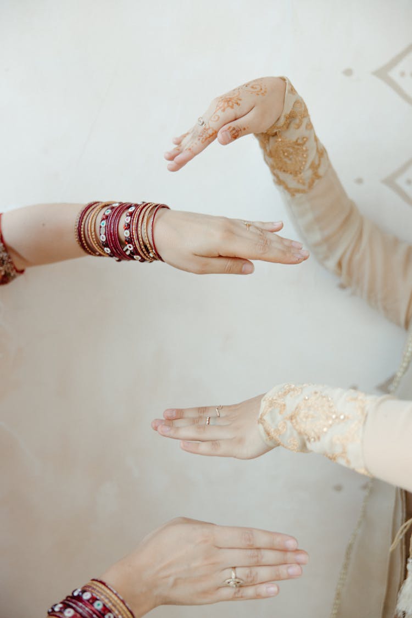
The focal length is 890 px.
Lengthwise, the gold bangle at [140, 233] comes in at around 0.064 meters.
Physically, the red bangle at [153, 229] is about 0.064 meters in length.
